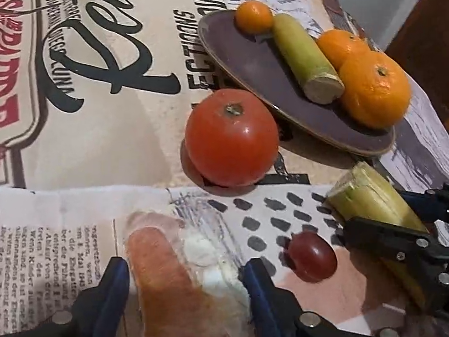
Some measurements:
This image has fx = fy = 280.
Question: Distance from the dark plate at <256, 65> to the newspaper-print cloth at <62, 69>? Give it in inches.
Answer: 5.8

Question: Give an estimate of the distance between the tomato at <231, 133> and the small orange at <254, 18>. Give it in inches.
Answer: 6.6

Question: I'd like to know the width of the tomato at <231, 133>. Give it in inches.
Answer: 1.8

Question: How far is the newspaper-print cloth at <62, 69> from where the picture was taken? Give it in inches.
Answer: 6.4

